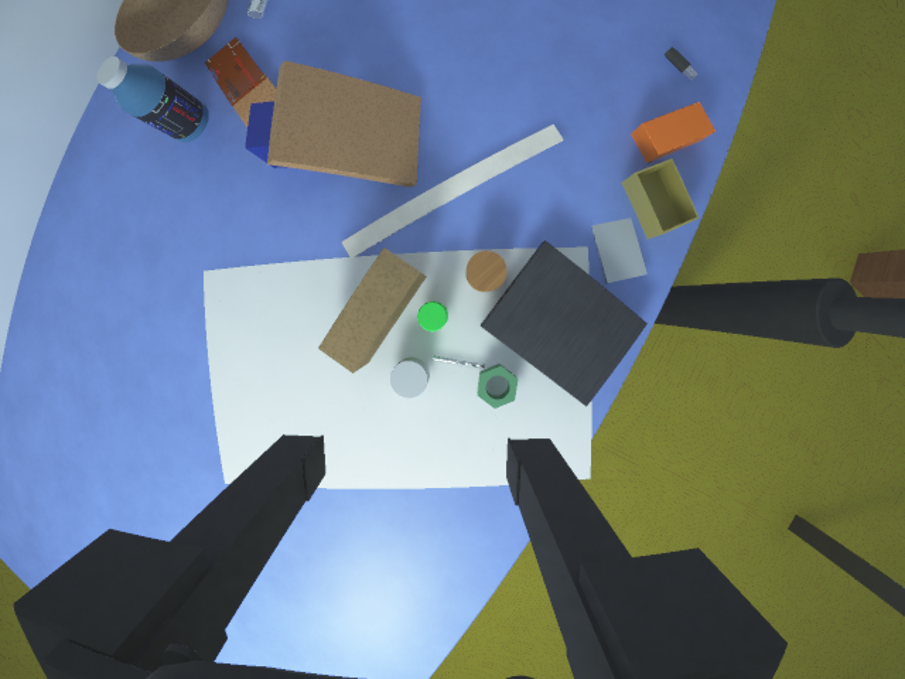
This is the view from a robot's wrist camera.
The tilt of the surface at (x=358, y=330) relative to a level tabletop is 0°.
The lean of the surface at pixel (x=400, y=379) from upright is 90°.
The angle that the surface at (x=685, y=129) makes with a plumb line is 90°.
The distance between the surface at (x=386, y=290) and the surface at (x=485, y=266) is 9.9 cm.
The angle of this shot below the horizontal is 85°.
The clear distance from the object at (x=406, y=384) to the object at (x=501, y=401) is 5.1 cm.
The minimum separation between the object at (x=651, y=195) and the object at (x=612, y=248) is 0.8 cm.
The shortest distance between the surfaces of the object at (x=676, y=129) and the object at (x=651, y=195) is 0.9 cm.
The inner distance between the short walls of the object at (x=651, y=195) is 6.4 cm.
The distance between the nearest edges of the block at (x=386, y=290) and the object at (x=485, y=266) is 4.0 cm.
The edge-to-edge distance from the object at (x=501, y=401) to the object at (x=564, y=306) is 1.9 cm.
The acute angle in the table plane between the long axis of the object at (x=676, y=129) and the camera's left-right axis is 27°.
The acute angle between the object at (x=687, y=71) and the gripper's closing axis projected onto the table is 44°.
